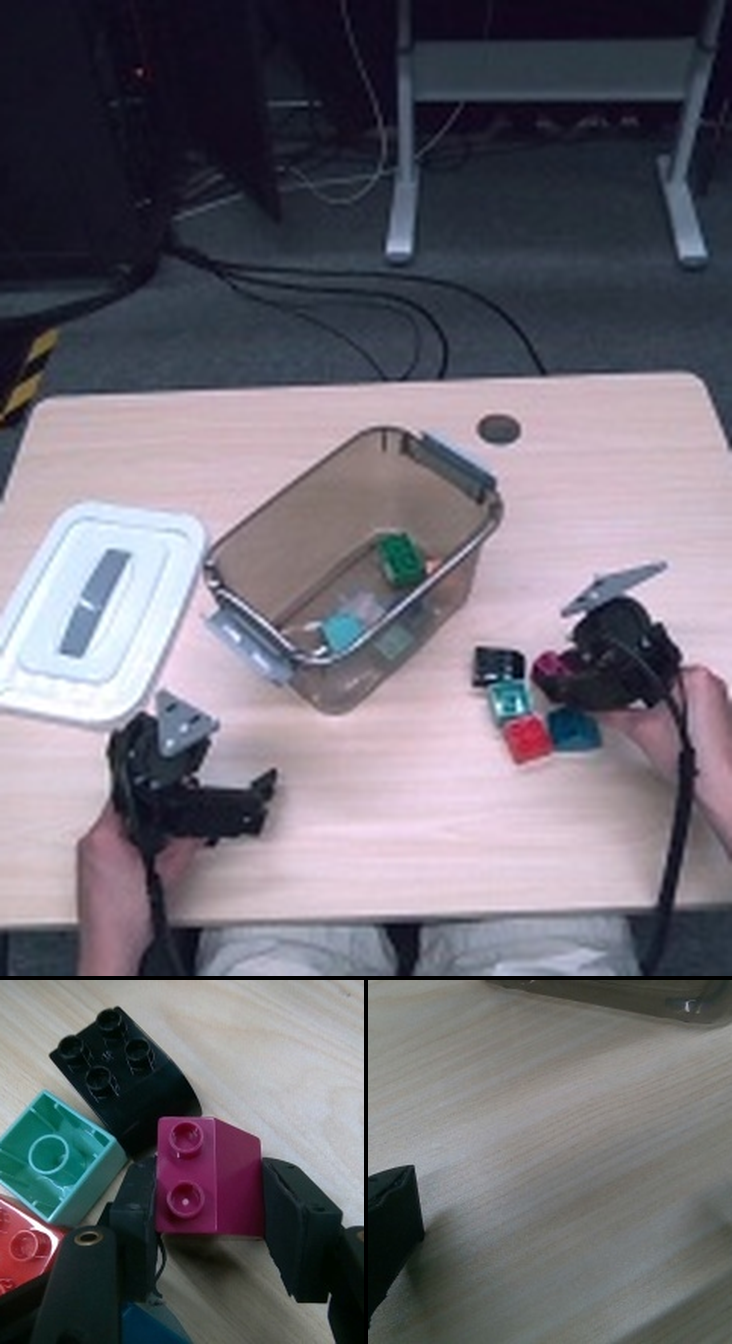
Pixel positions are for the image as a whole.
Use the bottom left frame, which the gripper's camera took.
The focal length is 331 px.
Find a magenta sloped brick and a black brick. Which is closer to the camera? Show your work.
Magenta sloped brick: pixel (206, 1177), depth ≈ 8.0 cm
Black brick: pixel (123, 1074), depth ≈ 11.2 cm
Compare the depths: 8.0 < 11.2
Closer: magenta sloped brick
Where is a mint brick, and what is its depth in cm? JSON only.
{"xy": [52, 1158], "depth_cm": 10.9}
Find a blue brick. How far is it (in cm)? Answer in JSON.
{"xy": [146, 1325], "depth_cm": 6.8}
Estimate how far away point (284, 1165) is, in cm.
9.2
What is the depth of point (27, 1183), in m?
0.107
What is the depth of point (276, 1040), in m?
0.135
